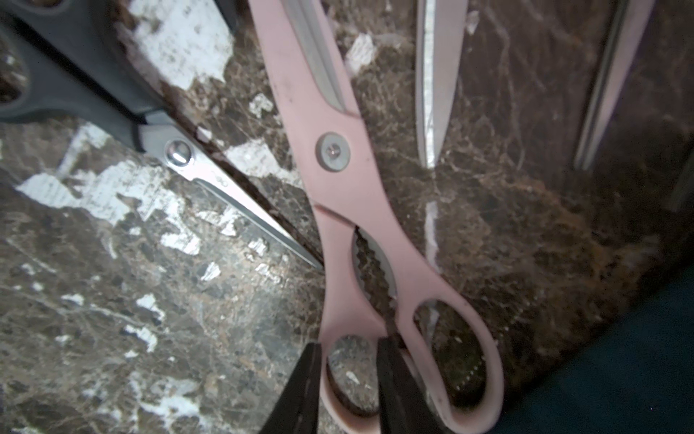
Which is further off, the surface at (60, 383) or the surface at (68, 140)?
The surface at (60, 383) is the farther one.

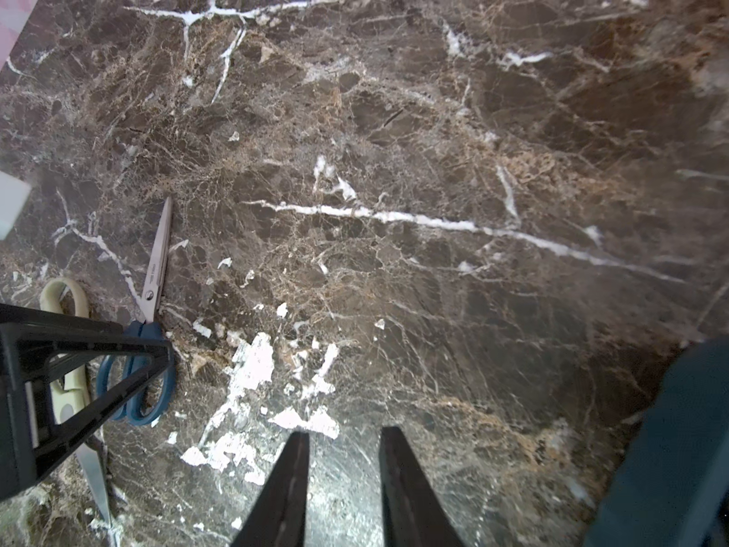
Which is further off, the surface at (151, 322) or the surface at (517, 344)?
The surface at (151, 322) is the farther one.

